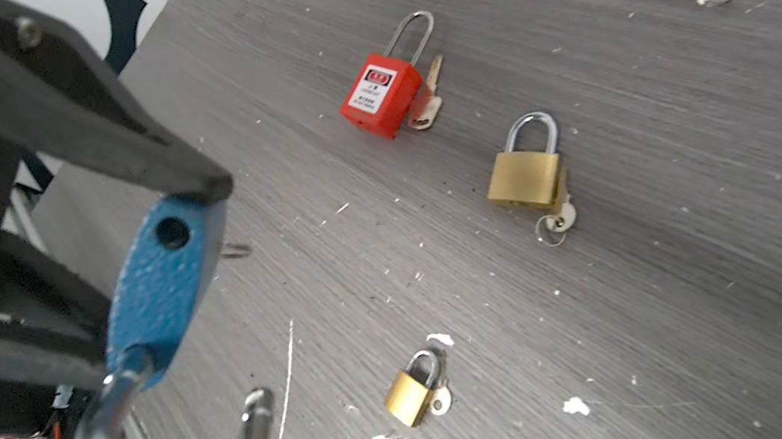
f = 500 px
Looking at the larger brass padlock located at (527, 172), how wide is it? 0.034 m
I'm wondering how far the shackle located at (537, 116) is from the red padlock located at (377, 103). 0.105 m
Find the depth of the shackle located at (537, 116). 0.283 m
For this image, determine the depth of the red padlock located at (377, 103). 0.328 m
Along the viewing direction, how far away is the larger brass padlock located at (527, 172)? 0.268 m
